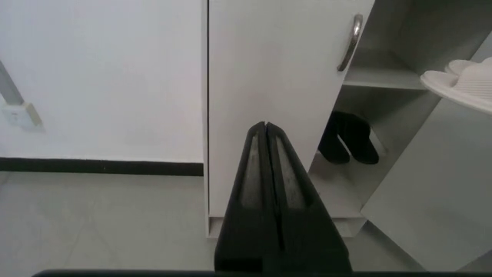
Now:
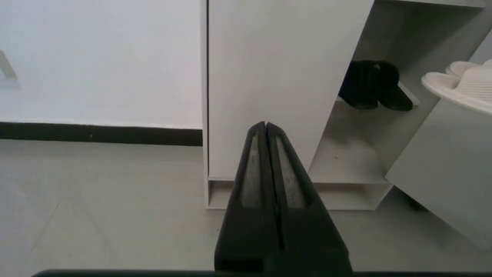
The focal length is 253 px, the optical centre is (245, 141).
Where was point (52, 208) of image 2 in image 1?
[74, 237]
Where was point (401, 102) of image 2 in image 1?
[369, 157]
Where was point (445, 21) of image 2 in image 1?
[405, 91]
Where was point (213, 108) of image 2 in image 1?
[212, 169]
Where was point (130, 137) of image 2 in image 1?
[139, 169]
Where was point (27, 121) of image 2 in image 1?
[49, 157]
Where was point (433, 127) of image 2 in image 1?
[395, 177]
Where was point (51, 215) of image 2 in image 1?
[74, 244]
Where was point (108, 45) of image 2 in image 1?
[122, 99]
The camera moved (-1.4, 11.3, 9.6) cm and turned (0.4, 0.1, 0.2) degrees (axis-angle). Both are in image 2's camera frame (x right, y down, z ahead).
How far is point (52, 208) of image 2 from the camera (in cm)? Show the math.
Same point in image 1: (74, 237)
Lens distortion: small
With the camera's turn undone = (74, 237) rotated by (-0.4, -0.1, -0.2) degrees = (73, 240)
Parallax in y = 240 - 208 = 32 px
Pixels from centre = 240 - 141 = 99 px
Depth = (focal length * move down - pixels from centre * move ahead) / parallax = (253 * 11.3 - 99 * 9.6) / 32 = (2858.9 - 950.4) / 32 = 1908.5 / 32 = 59.6 cm
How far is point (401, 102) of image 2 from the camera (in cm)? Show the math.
Same point in image 1: (369, 157)
Lens distortion: small
With the camera's turn undone = (369, 157) rotated by (-0.4, -0.1, -0.2) degrees = (369, 158)
Parallax in y = 158 - 102 = 56 px
Pixels from centre = 158 - 141 = 17 px
Depth = (focal length * move down - pixels from centre * move ahead) / parallax = (253 * 11.3 - 17 * 9.6) / 56 = (2858.9 - 163.2) / 56 = 2695.7 / 56 = 48.1 cm
